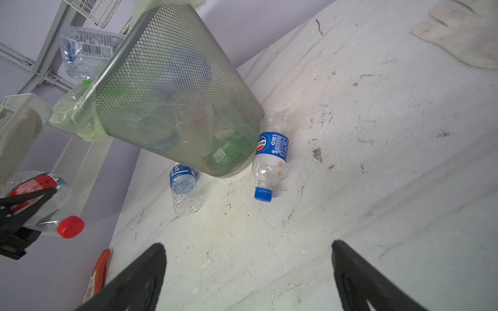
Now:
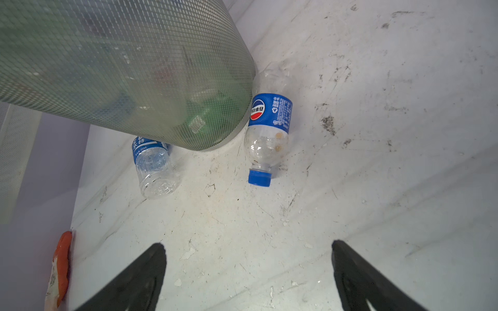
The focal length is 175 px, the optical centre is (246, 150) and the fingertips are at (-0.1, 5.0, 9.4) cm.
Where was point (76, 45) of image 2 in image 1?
[158, 107]
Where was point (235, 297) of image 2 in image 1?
[242, 302]
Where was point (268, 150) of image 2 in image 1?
[271, 174]
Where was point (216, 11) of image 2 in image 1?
[234, 81]
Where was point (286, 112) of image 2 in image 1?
[282, 145]
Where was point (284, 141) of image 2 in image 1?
[284, 168]
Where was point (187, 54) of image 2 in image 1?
[215, 108]
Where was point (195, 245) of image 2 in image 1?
[211, 256]
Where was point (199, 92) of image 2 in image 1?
[221, 131]
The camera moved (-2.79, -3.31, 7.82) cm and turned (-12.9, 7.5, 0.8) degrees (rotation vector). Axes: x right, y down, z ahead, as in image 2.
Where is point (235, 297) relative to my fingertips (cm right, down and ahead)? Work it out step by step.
Same point in image 1: (242, 302)
Lens distortion: small
Without the rotation = (242, 302) rotated by (12.9, -7.5, -0.8) degrees = (223, 245)
Parallax in y = 245 − 297 = -52 px
Pixels from centre = 245 − 150 = 95 px
Depth = (focal length × move down − pixels from centre × move ahead) ÷ parallax = (175 × (-3.31) − 95 × 7.82) ÷ (-52) = (-579.25 − 742.9) ÷ (-52) = -1322.15 ÷ (-52) = 25.4 cm
Right of the camera ≈ -1.5 cm
Down from the camera ≈ 20.1 cm
Offset = (right, down, depth) − fingertips = (-1.5, 20.1, 25.4) − (-0.1, 5.0, 9.4) = (-1.4, 15.1, 16.0) cm
Is that point where the fingertips would close? no
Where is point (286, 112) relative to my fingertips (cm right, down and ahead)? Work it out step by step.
Same point in image 1: (282, 145)
Lens distortion: small
Without the rotation = (282, 145) rotated by (12.9, -7.5, -0.8) degrees = (259, 105)
Parallax in x = 259 − 286 = -27 px
Pixels from centre = 259 − 246 = 13 px
Depth = (focal length × move right − pixels from centre × move ahead) ÷ parallax = (175 × (-2.79) − 13 × 7.82) ÷ (-27) = (-488.25 − 101.66) ÷ (-27) = -589.91 ÷ (-27) = 21.8 cm
Right of the camera ≈ 5.0 cm
Down from the camera ≈ -4.4 cm
Offset = (right, down, depth) − fingertips = (5.0, -4.4, 21.8) − (-0.1, 5.0, 9.4) = (5.1, -9.4, 12.4) cm
Is that point where the fingertips would close? no
